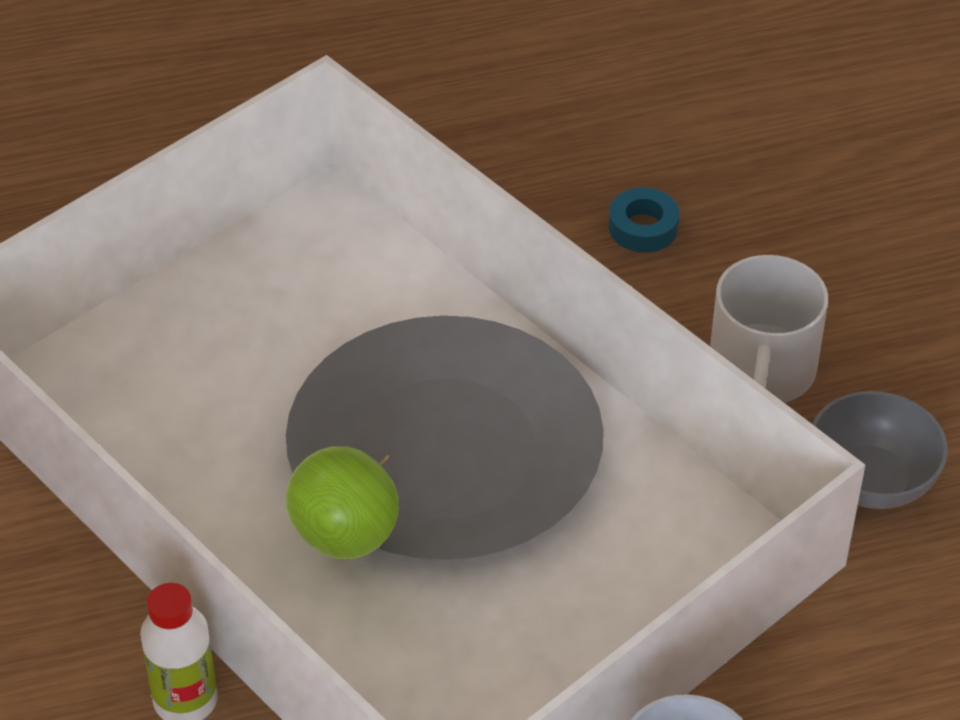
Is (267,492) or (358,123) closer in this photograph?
(267,492)

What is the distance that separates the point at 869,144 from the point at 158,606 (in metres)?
0.822

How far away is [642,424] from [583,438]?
5.9cm

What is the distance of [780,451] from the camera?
1741mm

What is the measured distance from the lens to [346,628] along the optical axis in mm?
1723

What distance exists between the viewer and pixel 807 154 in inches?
81.32

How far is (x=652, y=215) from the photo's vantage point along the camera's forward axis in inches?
79.23

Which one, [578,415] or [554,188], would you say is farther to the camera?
[554,188]

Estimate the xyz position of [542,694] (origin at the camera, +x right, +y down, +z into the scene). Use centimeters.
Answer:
(4.5, 24.0, 168.5)

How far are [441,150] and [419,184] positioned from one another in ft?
0.213

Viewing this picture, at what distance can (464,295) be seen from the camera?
6.389 feet

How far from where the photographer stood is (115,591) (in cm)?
174.9

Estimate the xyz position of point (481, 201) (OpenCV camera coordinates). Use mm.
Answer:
(1, -128, 1887)

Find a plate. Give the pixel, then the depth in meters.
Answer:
(457, 430), 1.845 meters

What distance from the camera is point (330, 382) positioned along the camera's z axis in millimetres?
1861

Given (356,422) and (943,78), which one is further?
(943,78)

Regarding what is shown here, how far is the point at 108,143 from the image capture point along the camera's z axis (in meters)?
2.074

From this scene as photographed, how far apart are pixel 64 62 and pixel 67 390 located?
15.87 inches
